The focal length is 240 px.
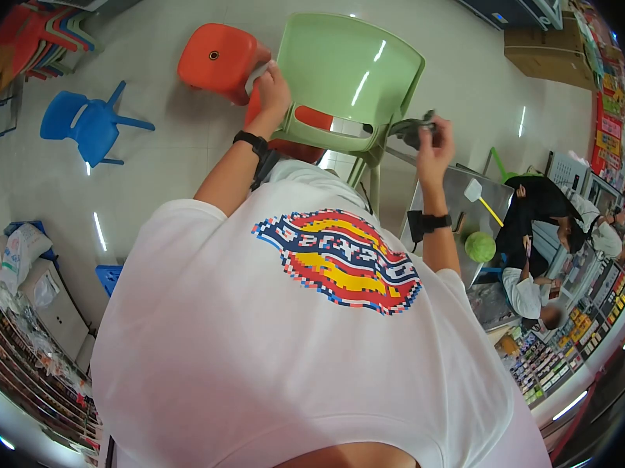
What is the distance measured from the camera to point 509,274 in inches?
71.10

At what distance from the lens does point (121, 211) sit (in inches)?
52.89

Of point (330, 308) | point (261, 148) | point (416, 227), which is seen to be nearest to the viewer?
point (330, 308)

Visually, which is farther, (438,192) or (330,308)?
(438,192)

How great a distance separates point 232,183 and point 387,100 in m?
0.425

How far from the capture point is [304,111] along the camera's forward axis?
78.6 cm

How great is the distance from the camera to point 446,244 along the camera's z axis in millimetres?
416

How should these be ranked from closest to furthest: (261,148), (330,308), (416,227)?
(330,308), (261,148), (416,227)

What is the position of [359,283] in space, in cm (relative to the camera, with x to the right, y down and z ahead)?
(5.0, 5.2, 25.0)

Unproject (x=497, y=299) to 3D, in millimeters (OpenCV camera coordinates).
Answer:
(2076, 738, 2005)

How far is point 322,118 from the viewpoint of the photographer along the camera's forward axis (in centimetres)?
79.6

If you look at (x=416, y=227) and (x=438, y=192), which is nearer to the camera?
(x=438, y=192)

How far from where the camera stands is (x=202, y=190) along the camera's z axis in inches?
13.67

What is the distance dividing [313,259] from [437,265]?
0.282m

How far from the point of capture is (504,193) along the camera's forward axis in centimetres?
168.0

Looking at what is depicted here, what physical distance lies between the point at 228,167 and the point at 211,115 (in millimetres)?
1117

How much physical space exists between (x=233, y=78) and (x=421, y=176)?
84.9cm

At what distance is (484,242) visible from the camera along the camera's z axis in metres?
1.041

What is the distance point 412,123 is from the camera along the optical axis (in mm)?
413

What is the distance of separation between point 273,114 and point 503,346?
2821 mm

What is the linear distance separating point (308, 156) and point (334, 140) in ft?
1.061

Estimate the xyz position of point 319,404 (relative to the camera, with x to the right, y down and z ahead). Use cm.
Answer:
(0.6, 12.0, 13.8)

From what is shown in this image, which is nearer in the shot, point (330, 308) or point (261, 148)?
point (330, 308)
